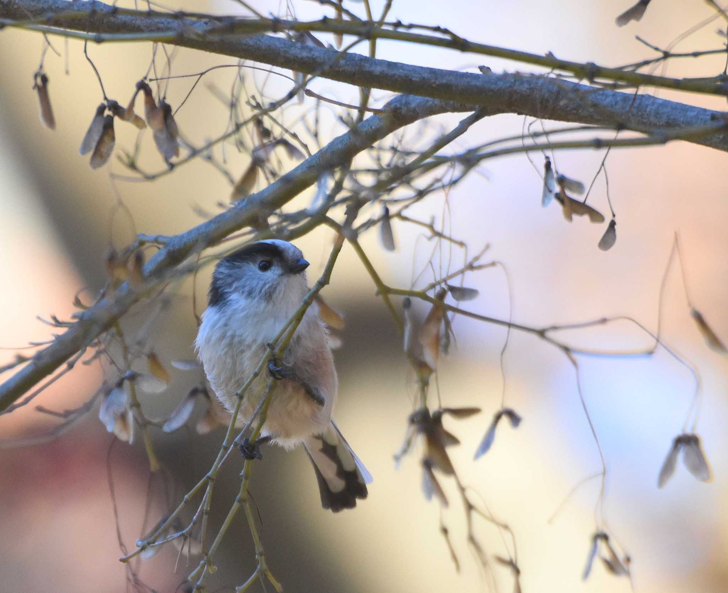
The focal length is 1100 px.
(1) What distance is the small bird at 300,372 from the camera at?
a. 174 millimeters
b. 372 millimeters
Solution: b
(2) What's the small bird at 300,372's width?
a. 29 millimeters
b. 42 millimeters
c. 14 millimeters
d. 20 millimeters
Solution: b
